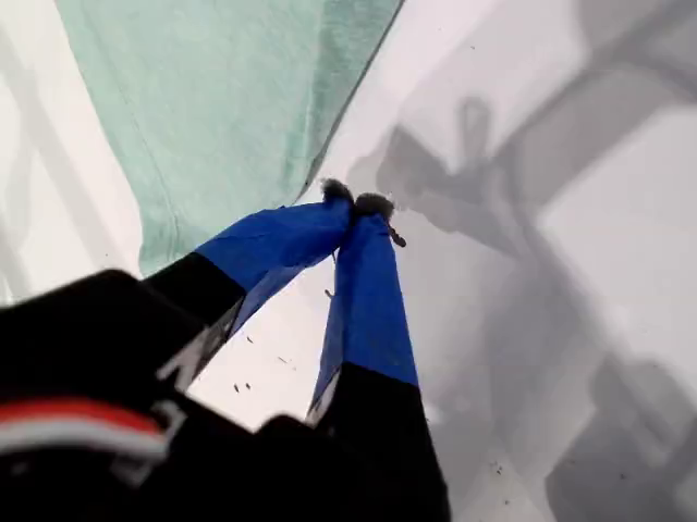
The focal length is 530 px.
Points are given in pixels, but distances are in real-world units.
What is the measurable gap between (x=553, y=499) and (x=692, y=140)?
0.121m

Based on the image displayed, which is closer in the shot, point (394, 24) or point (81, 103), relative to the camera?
point (394, 24)

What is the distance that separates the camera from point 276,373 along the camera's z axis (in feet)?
0.879

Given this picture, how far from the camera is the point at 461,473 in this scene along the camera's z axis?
8.09 inches

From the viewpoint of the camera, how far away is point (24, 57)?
0.384 m

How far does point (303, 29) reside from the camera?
20.9cm

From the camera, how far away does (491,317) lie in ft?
0.603

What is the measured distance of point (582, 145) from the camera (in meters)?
0.154

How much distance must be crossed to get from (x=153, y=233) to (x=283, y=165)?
0.408ft

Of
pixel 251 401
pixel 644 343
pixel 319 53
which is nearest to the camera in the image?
pixel 644 343

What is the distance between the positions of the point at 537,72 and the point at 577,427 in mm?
111

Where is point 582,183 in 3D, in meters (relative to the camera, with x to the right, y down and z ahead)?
(0.069, -0.023, 0.156)

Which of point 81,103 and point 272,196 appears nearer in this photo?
point 272,196

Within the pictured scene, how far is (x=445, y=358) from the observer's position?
0.199 meters

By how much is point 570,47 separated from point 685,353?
0.091m

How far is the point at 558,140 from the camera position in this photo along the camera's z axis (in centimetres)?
15.8

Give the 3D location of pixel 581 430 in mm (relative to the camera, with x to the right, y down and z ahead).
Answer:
(75, 54, 171)

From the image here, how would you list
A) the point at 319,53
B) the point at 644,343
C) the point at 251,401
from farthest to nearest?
the point at 251,401 → the point at 319,53 → the point at 644,343

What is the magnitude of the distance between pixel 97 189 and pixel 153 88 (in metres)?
0.102

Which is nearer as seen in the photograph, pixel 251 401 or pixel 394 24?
pixel 394 24

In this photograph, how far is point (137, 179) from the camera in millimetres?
316

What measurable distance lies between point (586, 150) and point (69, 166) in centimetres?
34.5

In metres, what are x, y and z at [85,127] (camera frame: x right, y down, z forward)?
(-0.168, -0.087, 0.349)
